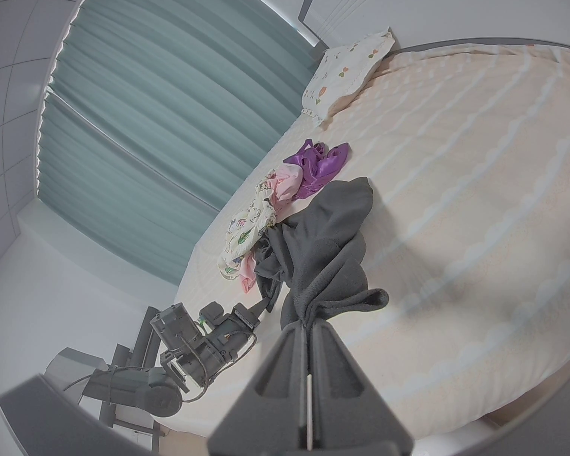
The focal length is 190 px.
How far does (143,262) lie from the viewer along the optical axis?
2420mm

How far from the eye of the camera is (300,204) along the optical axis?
50.3cm

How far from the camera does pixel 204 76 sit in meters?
1.23

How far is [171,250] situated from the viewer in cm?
232.0

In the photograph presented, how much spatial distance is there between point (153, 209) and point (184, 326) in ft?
7.12

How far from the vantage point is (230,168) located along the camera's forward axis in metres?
1.74

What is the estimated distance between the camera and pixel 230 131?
1.53 metres

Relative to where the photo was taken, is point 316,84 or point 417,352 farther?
point 316,84

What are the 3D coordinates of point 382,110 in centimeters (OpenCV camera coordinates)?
(24.6, -30.5, 41.1)

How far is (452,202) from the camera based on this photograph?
7.22 inches

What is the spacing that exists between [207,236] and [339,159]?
129.8 centimetres

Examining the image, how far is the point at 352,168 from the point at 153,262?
2933mm

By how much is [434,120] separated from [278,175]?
0.41m

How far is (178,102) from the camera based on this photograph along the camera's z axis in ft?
4.37

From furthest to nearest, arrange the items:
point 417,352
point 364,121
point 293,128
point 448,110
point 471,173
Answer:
point 293,128 > point 364,121 > point 448,110 > point 471,173 > point 417,352

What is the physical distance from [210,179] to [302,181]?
154.5 centimetres

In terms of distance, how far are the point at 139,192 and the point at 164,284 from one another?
1502 mm

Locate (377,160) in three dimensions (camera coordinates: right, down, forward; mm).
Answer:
(178, -132, 338)

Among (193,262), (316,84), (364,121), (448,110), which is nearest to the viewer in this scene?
(448,110)

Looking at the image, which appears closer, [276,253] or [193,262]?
[276,253]

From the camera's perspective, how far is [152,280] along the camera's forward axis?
2518mm

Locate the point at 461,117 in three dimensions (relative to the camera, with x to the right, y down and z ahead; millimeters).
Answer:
(284, -180, 210)

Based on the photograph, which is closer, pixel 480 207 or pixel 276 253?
pixel 480 207
